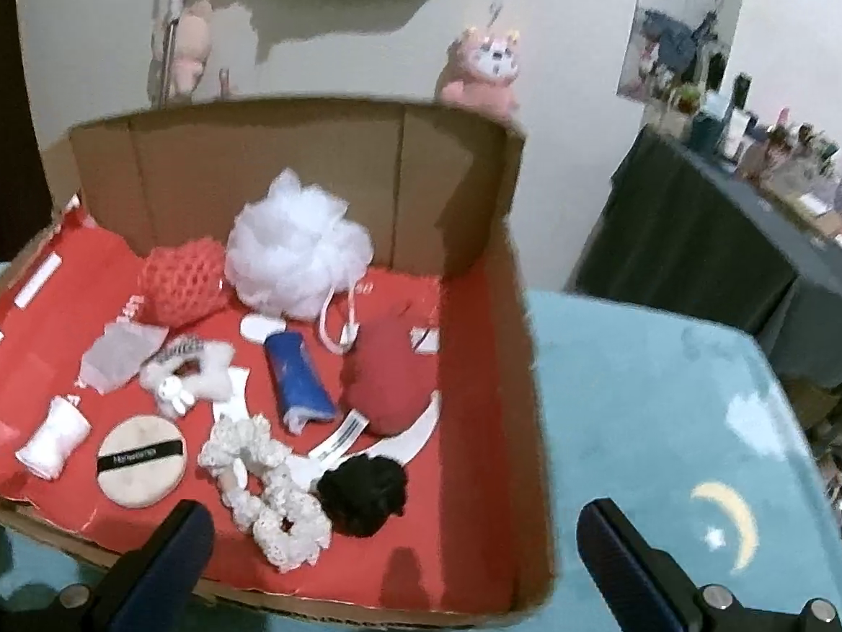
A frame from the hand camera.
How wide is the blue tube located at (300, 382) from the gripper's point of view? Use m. Approximately 0.026 metres
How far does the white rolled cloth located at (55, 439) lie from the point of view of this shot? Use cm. Approximately 19.8 centimetres
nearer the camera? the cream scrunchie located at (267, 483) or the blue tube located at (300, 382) The cream scrunchie
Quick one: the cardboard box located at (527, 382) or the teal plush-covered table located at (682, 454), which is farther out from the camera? The teal plush-covered table
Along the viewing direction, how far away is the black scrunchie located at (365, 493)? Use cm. Approximately 18.4 centimetres
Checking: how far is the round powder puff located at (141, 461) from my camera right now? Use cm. Approximately 20.3 centimetres
